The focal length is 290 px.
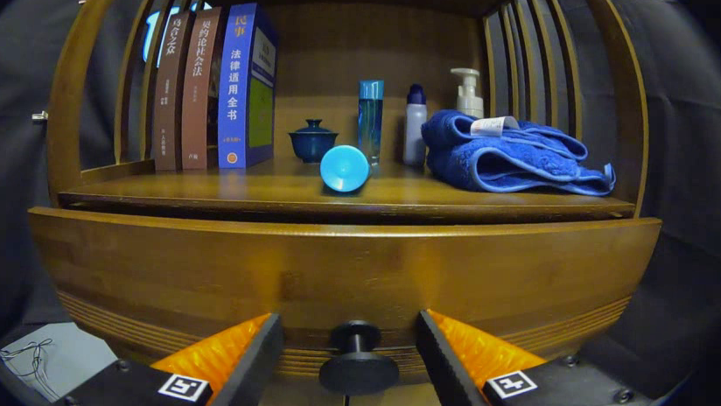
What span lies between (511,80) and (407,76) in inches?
7.58

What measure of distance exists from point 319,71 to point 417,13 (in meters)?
0.234

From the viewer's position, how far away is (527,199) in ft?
0.603

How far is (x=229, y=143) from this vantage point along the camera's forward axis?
33.6cm

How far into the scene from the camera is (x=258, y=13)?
0.976 feet

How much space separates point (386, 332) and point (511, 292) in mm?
78

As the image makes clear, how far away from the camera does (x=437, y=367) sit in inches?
3.93

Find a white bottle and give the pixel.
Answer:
(415, 127)

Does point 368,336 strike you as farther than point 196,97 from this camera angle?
No

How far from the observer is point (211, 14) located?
26.9cm

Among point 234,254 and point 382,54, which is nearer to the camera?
point 234,254

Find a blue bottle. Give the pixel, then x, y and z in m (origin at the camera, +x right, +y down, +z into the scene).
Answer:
(370, 117), at (0.016, -0.147, 0.413)

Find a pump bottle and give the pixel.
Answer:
(466, 93)

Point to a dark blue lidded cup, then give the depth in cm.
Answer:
(312, 139), 41.0 cm

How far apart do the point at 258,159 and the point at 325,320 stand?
32.9cm

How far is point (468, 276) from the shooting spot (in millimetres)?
140

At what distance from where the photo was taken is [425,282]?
0.453 ft

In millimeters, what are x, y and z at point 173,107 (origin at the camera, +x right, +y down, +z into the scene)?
(-238, -142, 291)

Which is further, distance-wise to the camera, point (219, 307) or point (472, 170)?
point (472, 170)

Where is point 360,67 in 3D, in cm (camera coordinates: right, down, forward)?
(0.3, -27.0, 44.8)

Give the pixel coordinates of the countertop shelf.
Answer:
(271, 195)

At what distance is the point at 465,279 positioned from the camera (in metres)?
0.140

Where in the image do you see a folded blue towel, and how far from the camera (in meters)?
[513,156], 0.210 meters
